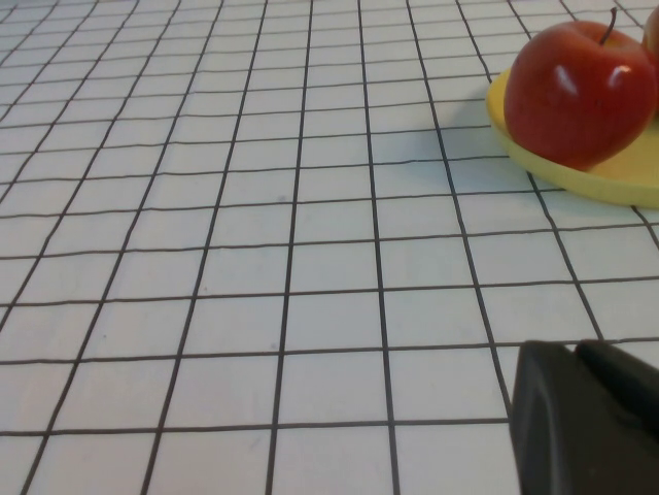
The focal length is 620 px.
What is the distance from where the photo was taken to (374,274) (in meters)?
0.32

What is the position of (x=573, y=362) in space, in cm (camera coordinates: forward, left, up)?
(10.6, -4.2, -1.8)

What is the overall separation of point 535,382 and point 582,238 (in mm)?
256

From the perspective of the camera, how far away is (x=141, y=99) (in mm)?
483

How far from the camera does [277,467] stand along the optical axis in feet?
0.80

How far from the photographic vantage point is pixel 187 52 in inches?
21.34

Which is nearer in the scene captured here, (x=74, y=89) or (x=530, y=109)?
(x=530, y=109)

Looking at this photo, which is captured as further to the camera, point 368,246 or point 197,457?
point 368,246

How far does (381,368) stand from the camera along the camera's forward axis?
10.91 inches

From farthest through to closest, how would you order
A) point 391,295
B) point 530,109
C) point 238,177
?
point 238,177 → point 530,109 → point 391,295

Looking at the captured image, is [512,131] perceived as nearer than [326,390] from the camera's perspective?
No

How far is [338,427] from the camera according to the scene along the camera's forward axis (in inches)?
10.07

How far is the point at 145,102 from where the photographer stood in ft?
1.57

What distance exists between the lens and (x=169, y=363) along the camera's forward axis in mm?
288

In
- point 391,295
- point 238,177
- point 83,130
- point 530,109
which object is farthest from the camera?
point 83,130

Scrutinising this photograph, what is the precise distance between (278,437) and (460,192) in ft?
0.63

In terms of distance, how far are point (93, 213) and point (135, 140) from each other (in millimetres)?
82

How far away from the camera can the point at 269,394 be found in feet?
0.89

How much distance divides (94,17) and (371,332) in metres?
0.49

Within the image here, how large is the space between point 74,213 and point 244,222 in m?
0.11

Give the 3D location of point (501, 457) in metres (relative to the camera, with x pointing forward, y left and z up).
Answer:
(0.241, -0.068, -0.078)

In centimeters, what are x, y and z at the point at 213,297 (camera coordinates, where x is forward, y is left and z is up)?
(31.9, 5.7, -2.1)

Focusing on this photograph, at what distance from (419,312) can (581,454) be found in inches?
8.74
